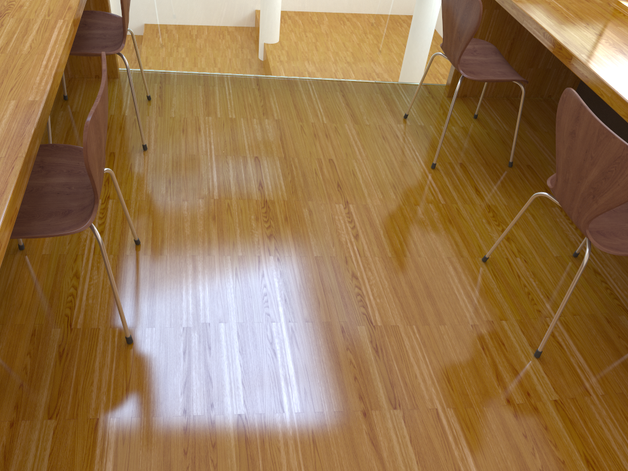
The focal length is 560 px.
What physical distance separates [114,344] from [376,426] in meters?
0.76

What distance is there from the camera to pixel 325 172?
90.5 inches

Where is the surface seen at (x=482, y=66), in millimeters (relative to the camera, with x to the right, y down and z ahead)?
(698, -702, 2338)

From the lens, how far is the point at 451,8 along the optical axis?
2.17m

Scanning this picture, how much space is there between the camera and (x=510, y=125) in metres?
2.75

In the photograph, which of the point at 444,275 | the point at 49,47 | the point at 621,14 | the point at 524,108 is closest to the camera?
the point at 49,47

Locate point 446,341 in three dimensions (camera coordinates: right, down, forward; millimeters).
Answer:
(404, 322, 1712)

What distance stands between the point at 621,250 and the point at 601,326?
42 cm

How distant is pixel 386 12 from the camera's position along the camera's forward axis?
2.70 metres

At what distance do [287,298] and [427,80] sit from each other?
5.59ft

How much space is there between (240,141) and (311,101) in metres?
0.50

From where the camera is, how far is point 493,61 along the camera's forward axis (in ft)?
7.80

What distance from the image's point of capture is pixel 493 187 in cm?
234

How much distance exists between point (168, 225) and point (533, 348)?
1264 mm

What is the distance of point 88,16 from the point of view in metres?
2.26

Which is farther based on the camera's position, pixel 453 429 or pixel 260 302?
pixel 260 302

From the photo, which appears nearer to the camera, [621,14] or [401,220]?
[401,220]

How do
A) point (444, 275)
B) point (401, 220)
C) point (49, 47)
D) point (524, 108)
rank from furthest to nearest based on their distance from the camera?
point (524, 108) > point (401, 220) > point (444, 275) > point (49, 47)

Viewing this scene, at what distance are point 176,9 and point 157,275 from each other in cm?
143

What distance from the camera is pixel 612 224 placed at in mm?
1617

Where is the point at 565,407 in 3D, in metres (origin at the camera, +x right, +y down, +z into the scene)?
(0.70, 0.48, 1.58)

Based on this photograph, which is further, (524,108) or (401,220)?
(524,108)

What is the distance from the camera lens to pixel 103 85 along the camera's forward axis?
4.17ft
